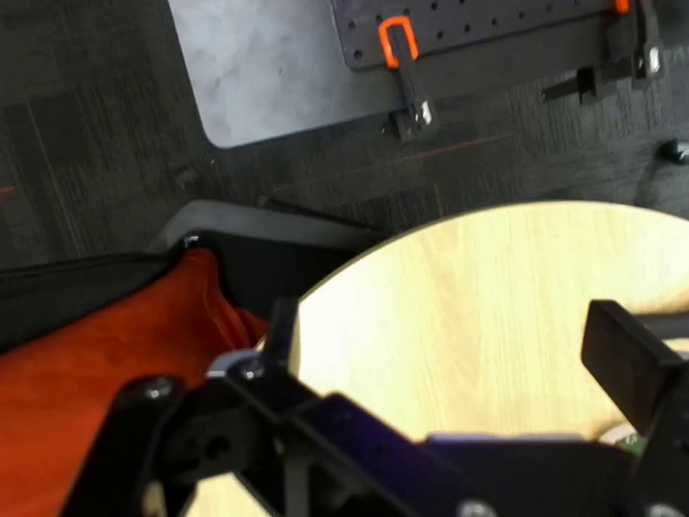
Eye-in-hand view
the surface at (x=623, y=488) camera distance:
77 mm
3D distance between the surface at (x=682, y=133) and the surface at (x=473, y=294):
1114 mm
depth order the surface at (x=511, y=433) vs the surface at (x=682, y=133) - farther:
The surface at (x=682, y=133)
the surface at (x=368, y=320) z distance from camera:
625 mm
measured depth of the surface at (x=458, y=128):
1340 mm
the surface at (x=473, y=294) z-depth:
627 mm
